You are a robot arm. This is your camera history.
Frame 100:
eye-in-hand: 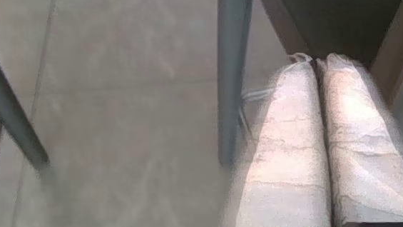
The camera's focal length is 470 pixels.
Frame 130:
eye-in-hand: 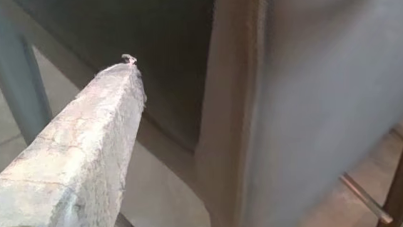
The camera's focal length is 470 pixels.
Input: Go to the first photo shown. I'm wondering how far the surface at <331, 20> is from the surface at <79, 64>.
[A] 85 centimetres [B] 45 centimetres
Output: A
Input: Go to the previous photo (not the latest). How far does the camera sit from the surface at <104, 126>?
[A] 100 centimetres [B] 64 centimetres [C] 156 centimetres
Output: A
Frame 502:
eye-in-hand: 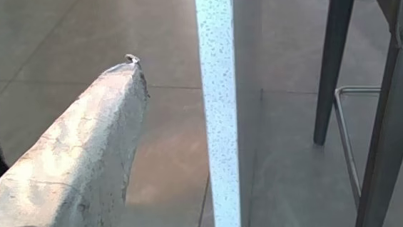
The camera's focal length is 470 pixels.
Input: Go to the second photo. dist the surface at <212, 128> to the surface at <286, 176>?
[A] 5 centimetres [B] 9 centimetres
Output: A
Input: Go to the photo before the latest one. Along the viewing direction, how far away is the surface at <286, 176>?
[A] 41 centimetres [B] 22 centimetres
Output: B
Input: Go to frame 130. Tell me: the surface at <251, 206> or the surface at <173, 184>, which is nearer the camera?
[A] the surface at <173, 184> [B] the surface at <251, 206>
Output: B
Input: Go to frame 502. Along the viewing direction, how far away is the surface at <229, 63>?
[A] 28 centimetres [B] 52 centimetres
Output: B
